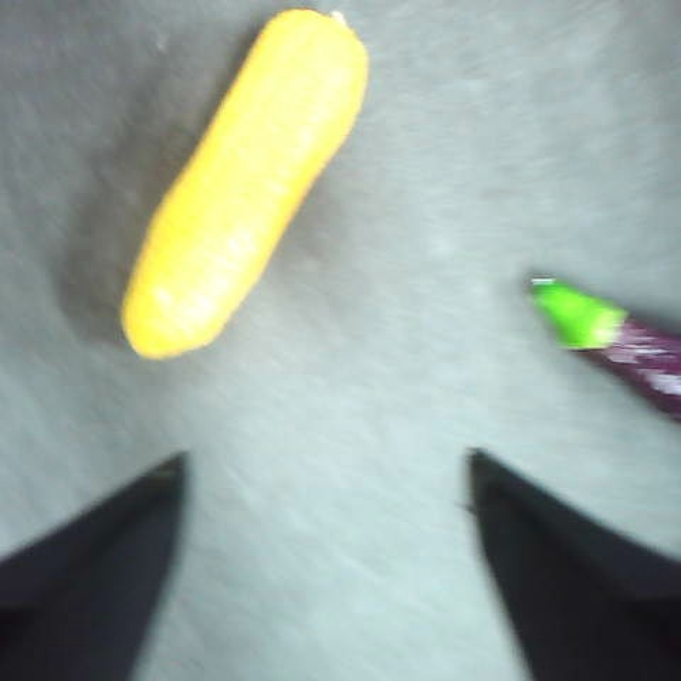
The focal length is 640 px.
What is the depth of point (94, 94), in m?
0.240
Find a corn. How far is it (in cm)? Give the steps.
Position in the image: (246, 186)
Edge pixels: (191, 158), (293, 217)
Apparent size = sqrt((293 - 191)^2 + (217 - 158)^2) = 118 px
Physical size: about 3.9 cm
Depth = focal length * physical size / apparent size = 640 * 3.9 / 118 = 21.2 cm
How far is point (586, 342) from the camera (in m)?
0.254
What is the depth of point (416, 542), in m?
0.257
